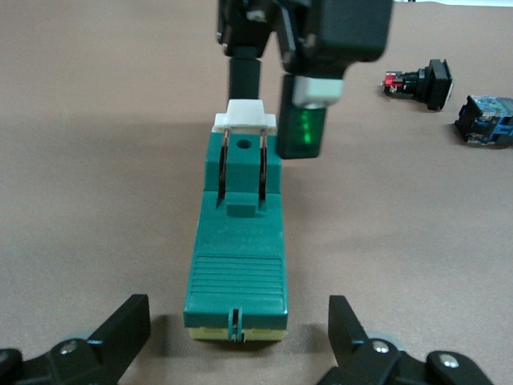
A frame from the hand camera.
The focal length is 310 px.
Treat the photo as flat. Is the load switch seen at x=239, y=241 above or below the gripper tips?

above

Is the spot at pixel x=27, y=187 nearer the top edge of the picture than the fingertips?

yes

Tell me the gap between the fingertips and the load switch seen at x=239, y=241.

~4.2 centimeters

